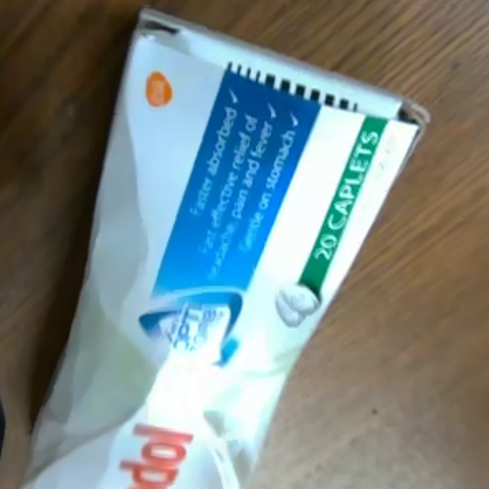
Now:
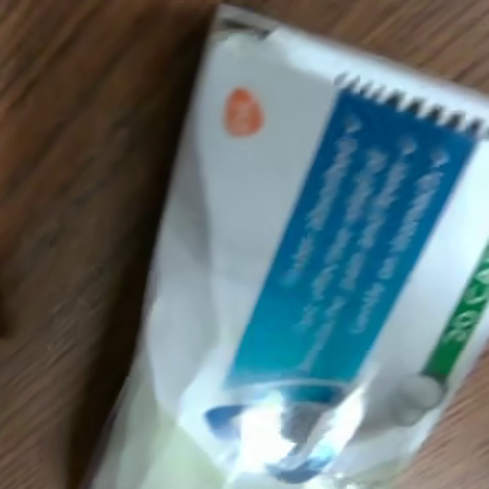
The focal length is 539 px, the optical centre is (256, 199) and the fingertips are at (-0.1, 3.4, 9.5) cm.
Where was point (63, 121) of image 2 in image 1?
[21, 99]
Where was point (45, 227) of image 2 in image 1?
[6, 191]
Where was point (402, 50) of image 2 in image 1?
[291, 43]
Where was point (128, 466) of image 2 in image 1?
[80, 368]
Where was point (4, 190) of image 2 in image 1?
out of view
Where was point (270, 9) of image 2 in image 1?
[187, 9]
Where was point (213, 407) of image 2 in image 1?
[145, 313]
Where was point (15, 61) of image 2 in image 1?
out of view
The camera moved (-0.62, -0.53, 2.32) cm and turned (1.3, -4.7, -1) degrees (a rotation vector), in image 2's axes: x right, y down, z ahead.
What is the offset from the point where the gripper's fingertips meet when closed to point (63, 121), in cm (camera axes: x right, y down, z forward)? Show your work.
In image 1: (21, 99)
Lens distortion: small
With the camera's turn undone = (21, 99) rotated by (-1.3, 4.7, 1) degrees = (74, 111)
Disparity in x = 74 − 63 = 11 px
Pixels from centre = 74 − 256 = -182 px
Depth = (focal length × move right − pixels from centre × move ahead) / disparity = (539 × (-0.62) − (-182) × 2.32) / 11 = (-334.18 − (-422.24)) / 11 = 88.06 / 11 = 8.0 cm
Right of the camera = (x − centre x) × depth / focal length = (63 − 256) × 8.0 / 539 = -2.9 cm
Down from the camera = (y − centre y) × depth / focal length = (121 − 199) × 8.0 / 539 = -1.2 cm
From the fingertips = (right, down, depth) − fingertips = (-2.9, -1.2, 8.0) − (-0.1, 3.4, 9.5) = (-2.8, -4.6, -1.5) cm
If I closed now, would that point be between the fingertips? no
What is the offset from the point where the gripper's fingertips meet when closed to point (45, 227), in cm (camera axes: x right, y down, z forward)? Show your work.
In image 1: (6, 191)
Lens distortion: small
With the camera's turn undone = (6, 191) rotated by (-1.3, 4.7, 1) degrees = (58, 199)
Disparity in y = 199 − 227 = -28 px
Pixels from centre = 199 − 199 = 0 px
Depth = (focal length × move down − pixels from centre × move ahead) / disparity = (539 × (-0.53) − 0 × 2.32) / (-28) = (-285.67 − 0) / (-28) = -285.67 / (-28) = 10.2 cm
Right of the camera = (x − centre x) × depth / focal length = (45 − 256) × 10.2 / 539 = -4.0 cm
Down from the camera = (y − centre y) × depth / focal length = (227 − 199) × 10.2 / 539 = 0.5 cm
From the fingertips = (right, down, depth) − fingertips = (-4.0, 0.5, 10.2) − (-0.1, 3.4, 9.5) = (-3.9, -2.9, 0.7) cm
If I closed now, would that point be between the fingertips? no
